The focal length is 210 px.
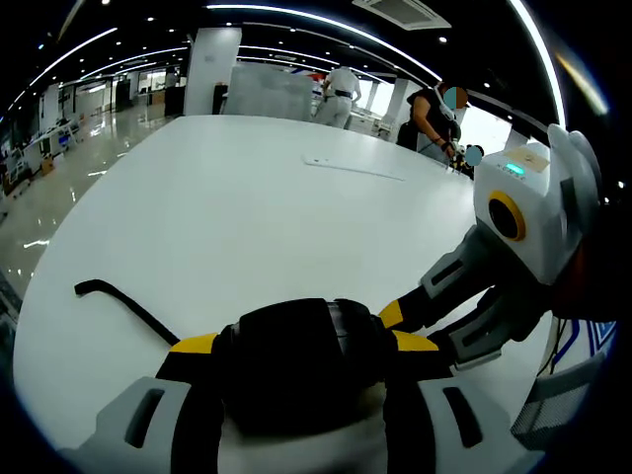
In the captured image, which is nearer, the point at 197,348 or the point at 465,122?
the point at 197,348

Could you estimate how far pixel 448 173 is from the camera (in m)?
1.024

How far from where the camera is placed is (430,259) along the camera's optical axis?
0.283 metres

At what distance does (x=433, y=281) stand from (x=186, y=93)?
17.152ft

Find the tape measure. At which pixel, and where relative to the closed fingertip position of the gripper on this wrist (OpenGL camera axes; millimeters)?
[301,360], offset (-7, 13, 45)

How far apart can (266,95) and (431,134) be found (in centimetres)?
106.7

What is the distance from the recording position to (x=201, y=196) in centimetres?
27.0

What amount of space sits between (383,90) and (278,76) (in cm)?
590.9

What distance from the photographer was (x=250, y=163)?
0.386m

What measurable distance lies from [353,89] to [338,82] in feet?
0.699

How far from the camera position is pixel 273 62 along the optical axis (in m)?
4.372

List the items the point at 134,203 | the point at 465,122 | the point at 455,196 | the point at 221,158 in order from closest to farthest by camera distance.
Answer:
1. the point at 134,203
2. the point at 221,158
3. the point at 455,196
4. the point at 465,122

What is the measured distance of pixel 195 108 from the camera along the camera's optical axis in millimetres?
3408

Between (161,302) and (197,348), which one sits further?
(161,302)

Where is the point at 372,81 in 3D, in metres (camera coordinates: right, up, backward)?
(1.898, 4.914, -4.868)

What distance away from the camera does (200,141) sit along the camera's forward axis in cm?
45.0

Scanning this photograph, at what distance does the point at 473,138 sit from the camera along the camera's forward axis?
364.2cm

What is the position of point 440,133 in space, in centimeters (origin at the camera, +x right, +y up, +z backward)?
(92.4, 76.1, -113.6)
